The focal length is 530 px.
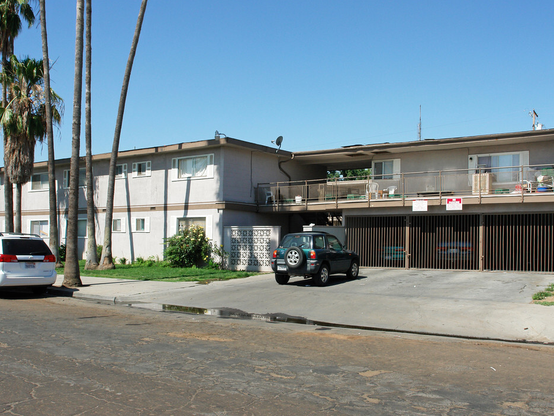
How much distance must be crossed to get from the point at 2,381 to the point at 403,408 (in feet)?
14.6

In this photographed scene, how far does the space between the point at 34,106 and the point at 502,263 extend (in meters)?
21.7

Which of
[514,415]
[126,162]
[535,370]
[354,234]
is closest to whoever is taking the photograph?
[514,415]

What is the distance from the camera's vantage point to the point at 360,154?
2564 centimetres

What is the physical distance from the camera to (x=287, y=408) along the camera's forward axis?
527 centimetres

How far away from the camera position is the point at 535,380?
6594 mm

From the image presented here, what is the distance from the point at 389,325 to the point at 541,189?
11592 mm

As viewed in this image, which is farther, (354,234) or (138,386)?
(354,234)

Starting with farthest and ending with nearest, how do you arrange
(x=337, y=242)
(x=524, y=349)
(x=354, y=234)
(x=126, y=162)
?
(x=126, y=162) > (x=354, y=234) > (x=337, y=242) > (x=524, y=349)

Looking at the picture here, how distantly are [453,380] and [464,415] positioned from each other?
55.2 inches

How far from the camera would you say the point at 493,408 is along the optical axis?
5.40m

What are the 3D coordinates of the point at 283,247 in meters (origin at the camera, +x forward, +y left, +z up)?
(17.48, -0.22, -1.28)

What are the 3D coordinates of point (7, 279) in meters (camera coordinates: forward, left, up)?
(14.35, 7.14, -1.89)

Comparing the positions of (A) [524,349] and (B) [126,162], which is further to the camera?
(B) [126,162]

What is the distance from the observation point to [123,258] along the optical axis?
27365 mm

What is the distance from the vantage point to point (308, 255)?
16.7 m

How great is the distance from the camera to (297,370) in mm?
6864

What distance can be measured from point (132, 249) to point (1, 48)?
1155cm

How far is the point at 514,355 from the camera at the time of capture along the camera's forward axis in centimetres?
817

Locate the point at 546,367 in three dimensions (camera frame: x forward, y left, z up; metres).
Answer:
(7.31, -3.71, -2.19)

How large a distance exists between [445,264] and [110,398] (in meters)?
18.1

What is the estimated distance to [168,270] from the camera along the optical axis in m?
22.2

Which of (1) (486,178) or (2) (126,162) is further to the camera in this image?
(2) (126,162)
